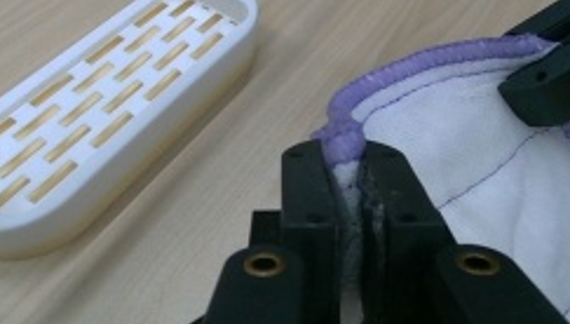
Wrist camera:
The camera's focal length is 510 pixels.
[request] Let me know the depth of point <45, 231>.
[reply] approx. 18.4 cm
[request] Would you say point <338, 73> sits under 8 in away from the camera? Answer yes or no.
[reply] no
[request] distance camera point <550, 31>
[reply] approx. 14.0 cm
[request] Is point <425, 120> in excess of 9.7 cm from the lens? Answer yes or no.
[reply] yes
